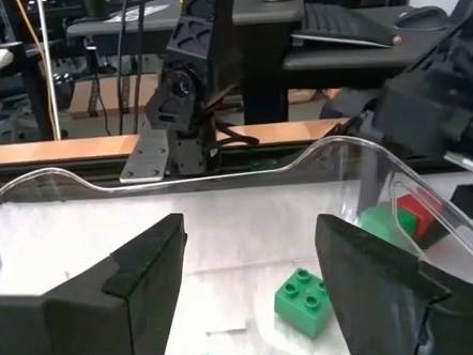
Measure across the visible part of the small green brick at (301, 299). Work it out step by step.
True span ~ 3.4 cm
Opposite edges: (282, 285), (327, 318)
Span in the image = sqrt((327 - 282)**2 + (318 - 285)**2) = 56 px
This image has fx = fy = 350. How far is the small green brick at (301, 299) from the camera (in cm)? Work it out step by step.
Depth = focal length * true span / span in the image = 350 * 3.4 / 56 = 21.2 cm
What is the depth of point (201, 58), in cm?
30.8
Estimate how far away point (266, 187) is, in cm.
38.0
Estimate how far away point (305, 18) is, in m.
0.711
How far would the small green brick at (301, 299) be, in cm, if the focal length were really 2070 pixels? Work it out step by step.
Depth = focal length * true span / span in the image = 2070 * 3.4 / 56 = 125.7 cm
